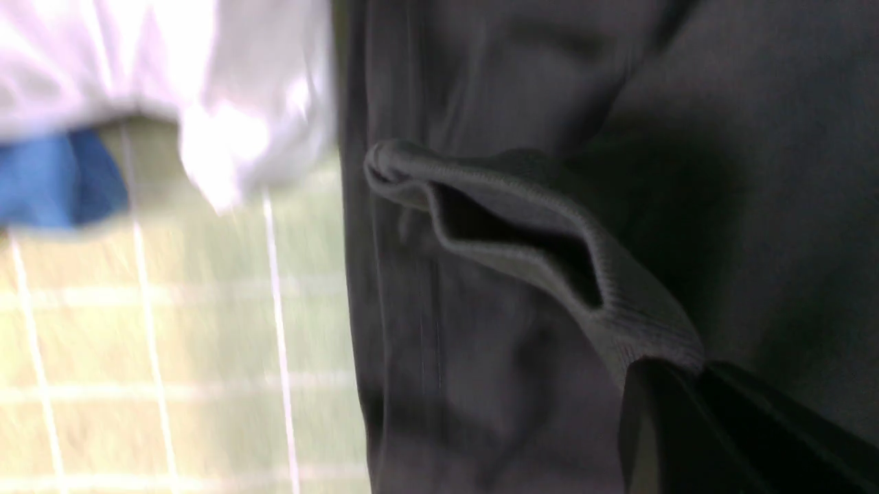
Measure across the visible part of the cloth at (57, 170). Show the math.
Real span ≈ 2.9 cm
Edges: (51, 135), (67, 229)
Apparent span = sqrt((67 - 51)^2 + (229 - 135)^2) = 95 px
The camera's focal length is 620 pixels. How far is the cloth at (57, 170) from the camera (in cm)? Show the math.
Depth = focal length * real span / apparent span = 620 * 2.9 / 95 = 18.9 cm
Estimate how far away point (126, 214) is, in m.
0.23
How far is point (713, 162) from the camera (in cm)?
20.6
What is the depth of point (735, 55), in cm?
20.3
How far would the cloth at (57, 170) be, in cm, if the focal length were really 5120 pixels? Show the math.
Depth = focal length * real span / apparent span = 5120 * 2.9 / 95 = 156.3 cm
